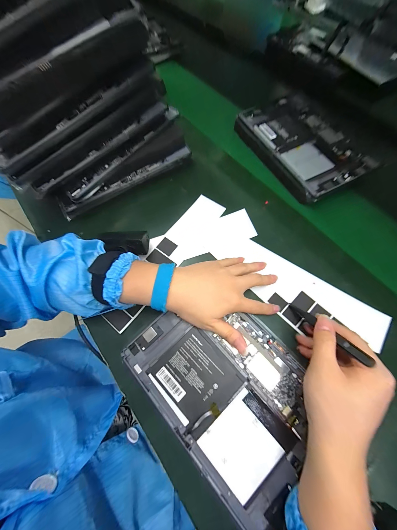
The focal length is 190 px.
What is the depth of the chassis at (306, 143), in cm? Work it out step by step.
Opposite edges: (249, 108), (333, 192)
Real size ≈ 24.2 cm
Size in the image = √((333 - 249)² + (192 - 108)²) = 119 px
Depth = focal length · real size / size in the image = 190 · 24.2 / 119 = 38.6 cm
